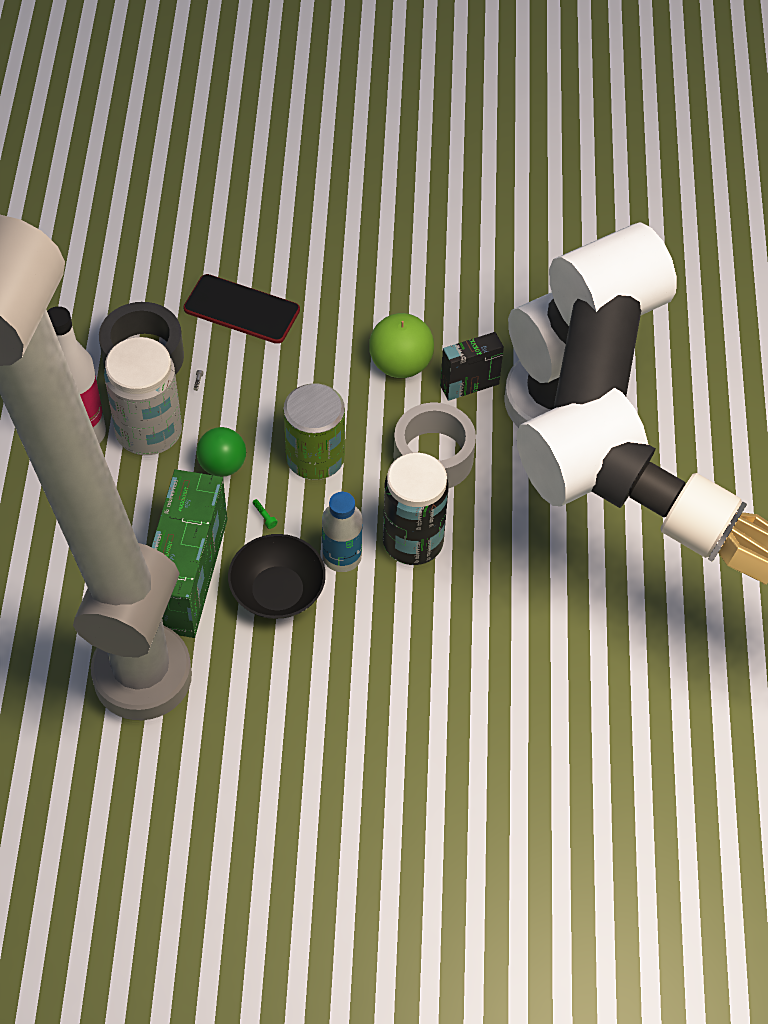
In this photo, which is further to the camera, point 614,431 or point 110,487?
point 614,431

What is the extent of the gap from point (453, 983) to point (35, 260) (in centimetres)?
88.9

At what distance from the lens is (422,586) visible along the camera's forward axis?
7.003 ft

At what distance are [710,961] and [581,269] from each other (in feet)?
2.493

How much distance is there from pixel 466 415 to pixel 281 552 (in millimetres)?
293

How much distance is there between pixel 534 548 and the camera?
216.7 cm

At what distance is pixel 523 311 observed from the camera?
2.118m

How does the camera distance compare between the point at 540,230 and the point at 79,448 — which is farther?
the point at 540,230

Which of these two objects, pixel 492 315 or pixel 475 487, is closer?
pixel 475 487

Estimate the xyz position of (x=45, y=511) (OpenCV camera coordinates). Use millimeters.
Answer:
(-418, -1, 2182)

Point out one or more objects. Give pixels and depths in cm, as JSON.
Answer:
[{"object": "ball", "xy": [221, 451], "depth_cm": 216.7}, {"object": "can", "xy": [314, 431], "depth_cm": 212.4}]

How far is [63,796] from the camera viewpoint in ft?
6.494

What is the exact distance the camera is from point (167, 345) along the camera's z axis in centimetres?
226.4

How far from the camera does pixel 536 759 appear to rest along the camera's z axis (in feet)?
6.609

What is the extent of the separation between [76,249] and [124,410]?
0.366 metres

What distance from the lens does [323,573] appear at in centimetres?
210.2

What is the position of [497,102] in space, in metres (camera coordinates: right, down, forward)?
(0.165, -0.596, 2.577)

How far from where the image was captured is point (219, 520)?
83.63 inches
